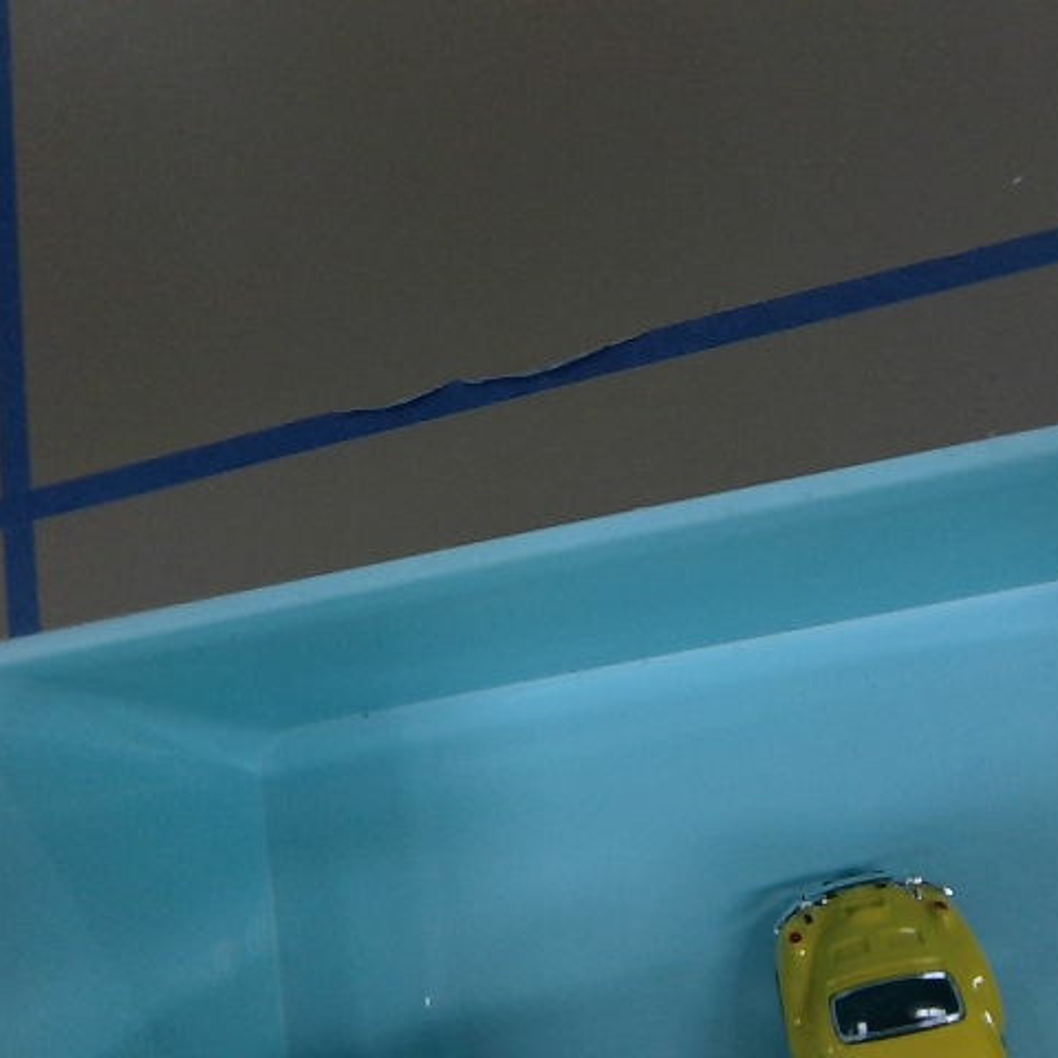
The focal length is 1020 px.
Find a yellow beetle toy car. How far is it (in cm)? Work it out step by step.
Location: (880, 959)
Endpoints: (776, 965), (988, 965)
Size in pixels = 988 - 776 = 212 px
Actual size: about 4.7 cm
Depth = focal length * actual size / size in pixels = 1020 * 4.7 / 212 = 22.6 cm
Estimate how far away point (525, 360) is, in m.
0.295
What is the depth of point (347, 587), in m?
0.166
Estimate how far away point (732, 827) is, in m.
0.257
